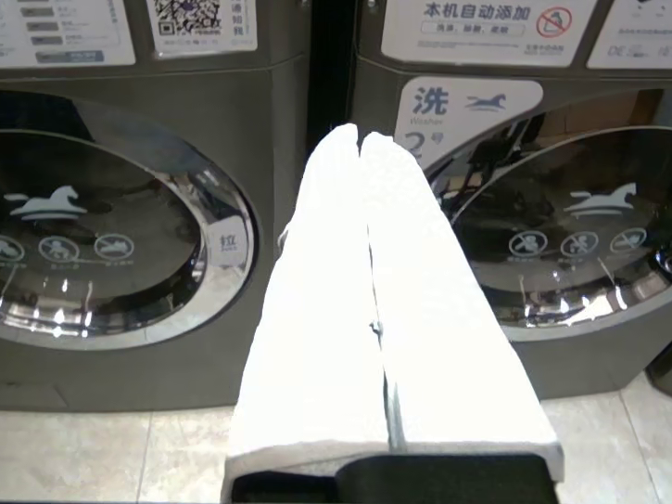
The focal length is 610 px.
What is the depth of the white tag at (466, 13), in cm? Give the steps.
True size ≈ 19.0 cm
Endpoints: (386, 8), (588, 21)
Apparent size = sqrt((588 - 386)^2 + (21 - 8)^2) = 202 px
Depth = focal length * true size / apparent size = 610 * 19.0 / 202 = 57.4 cm
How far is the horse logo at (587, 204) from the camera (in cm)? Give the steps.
True size ≈ 8.3 cm
Endpoints: (564, 208), (626, 198)
Apparent size = sqrt((626 - 564)^2 + (208 - 198)^2) = 63 px
Depth = focal length * true size / apparent size = 610 * 8.3 / 63 = 80.4 cm
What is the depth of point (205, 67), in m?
0.606
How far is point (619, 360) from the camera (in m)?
1.151
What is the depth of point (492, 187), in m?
0.770
